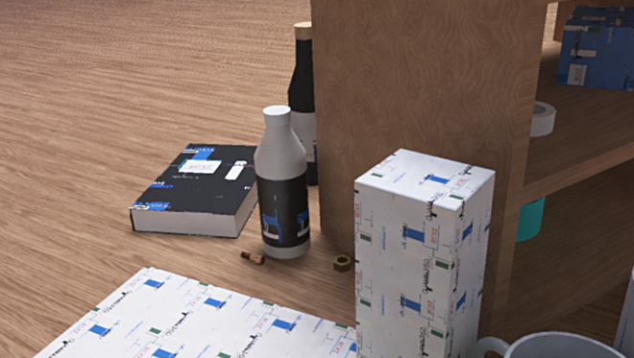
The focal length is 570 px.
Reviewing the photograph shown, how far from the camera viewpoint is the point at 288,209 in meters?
0.657

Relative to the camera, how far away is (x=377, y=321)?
44.9 centimetres

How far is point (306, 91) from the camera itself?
0.787 meters

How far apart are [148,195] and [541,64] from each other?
543mm

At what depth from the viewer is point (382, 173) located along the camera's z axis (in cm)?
41.5

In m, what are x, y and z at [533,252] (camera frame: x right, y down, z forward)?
(0.241, 0.082, 0.650)

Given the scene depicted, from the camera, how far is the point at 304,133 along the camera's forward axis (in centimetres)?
81.4

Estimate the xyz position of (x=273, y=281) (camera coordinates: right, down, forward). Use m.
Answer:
(-0.050, 0.116, 0.647)

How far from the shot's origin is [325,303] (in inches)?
24.01

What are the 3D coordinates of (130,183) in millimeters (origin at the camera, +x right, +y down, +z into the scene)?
(-291, 8, 882)

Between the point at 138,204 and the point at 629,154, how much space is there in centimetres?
56.2

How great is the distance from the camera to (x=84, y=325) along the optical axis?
23.21 inches

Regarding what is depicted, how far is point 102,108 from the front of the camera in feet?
3.954

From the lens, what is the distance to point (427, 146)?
1.682ft
